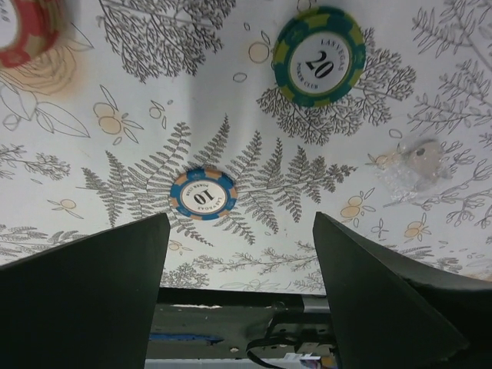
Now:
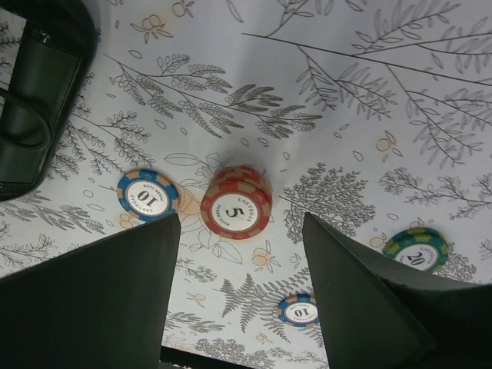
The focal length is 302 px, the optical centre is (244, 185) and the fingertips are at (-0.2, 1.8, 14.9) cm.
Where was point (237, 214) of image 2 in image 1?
out of view
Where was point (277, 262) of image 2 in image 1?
[136, 123]
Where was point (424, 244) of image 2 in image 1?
[324, 33]
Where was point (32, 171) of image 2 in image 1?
out of view
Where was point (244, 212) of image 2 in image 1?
out of view
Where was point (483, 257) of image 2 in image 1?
[422, 48]
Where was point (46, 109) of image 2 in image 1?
out of view
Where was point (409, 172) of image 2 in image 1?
out of view
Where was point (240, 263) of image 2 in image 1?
[87, 136]
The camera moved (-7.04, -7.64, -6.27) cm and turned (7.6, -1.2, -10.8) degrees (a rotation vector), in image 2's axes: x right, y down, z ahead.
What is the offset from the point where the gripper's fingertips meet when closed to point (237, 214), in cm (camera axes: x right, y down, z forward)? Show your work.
Same point in image 1: out of view, so can't triangulate
Estimated depth: about 17.2 cm
Right of the camera = (x - centre x) * depth / focal length = (237 - 244) * 17.2 / 302 = -0.4 cm
Down from the camera = (y - centre y) * depth / focal length = (214 - 185) * 17.2 / 302 = 1.7 cm
Offset = (right, down, depth) - fingertips = (-0.4, 1.7, 17.2) - (-0.2, 1.8, 14.9) = (-0.2, -0.1, 2.3) cm
Between the fingers? no
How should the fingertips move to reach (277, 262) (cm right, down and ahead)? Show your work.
Same point in image 1: (136, 123)
Lens distortion: small
Corrected for the turn = (136, 123) rotated by (-7.6, 1.2, 10.8) degrees = (155, 146)
Parallax in x = 155 - 277 = -122 px
Pixels from centre = 155 - 244 = -89 px
Depth = (focal length * move right - pixels from centre * move ahead) / parallax = (302 * (-7.04) - (-89) * (-6.27)) / (-122) = (-2126.08 - 558.03) / (-122) = -2684.11 / (-122) = 22.0 cm
Right of the camera = (x - centre x) * depth / focal length = (277 - 244) * 22.0 / 302 = 2.4 cm
Down from the camera = (y - centre y) * depth / focal length = (262 - 185) * 22.0 / 302 = 5.6 cm
Offset = (right, down, depth) - fingertips = (2.4, 5.6, 22.0) - (-0.2, 1.8, 14.9) = (2.6, 3.8, 7.1) cm
Between the fingers? no
